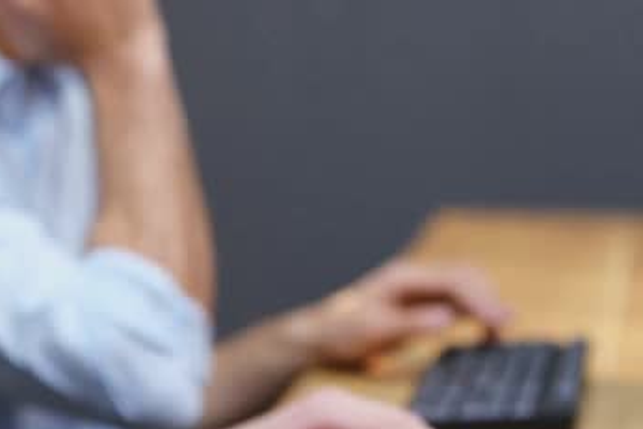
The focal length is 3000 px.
dist the black keyboard at <504, 390> to the spot at <30, 116>	0.52 m
depth to the black keyboard at <504, 390>	2.19 m
point-to-point distance the spot at <244, 361>–the spot at <489, 329>	0.21 m
